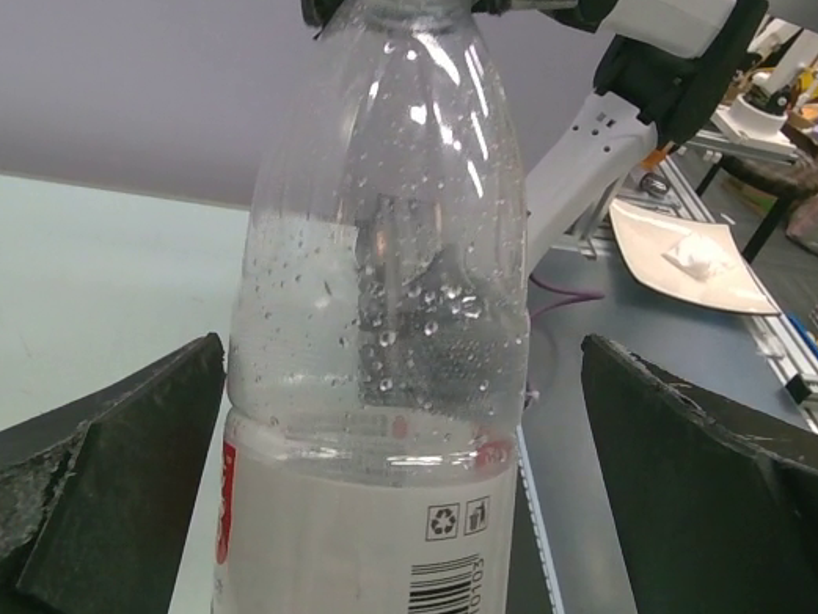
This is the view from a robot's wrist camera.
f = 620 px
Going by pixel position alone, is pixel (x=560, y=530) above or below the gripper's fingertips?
below

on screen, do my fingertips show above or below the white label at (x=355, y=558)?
above

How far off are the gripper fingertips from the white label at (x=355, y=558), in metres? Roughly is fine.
roughly 0.05 metres

